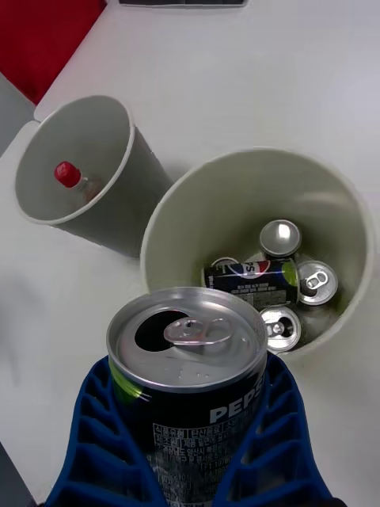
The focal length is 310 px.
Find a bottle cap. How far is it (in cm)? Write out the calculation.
Pixel: (67, 175)
Opposite edges: (60, 182), (74, 166)
Span in the image = √((74 − 60)² + (182 − 166)²) = 21 px
Physical span ≈ 3.1 cm
Distance = focal length × physical span / span in the image = 310 × 3.1 / 21 = 45.8 cm
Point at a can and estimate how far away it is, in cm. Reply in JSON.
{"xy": [277, 282], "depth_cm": 35.1}
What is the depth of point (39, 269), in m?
0.696
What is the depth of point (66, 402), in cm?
54.9
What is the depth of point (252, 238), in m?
0.435
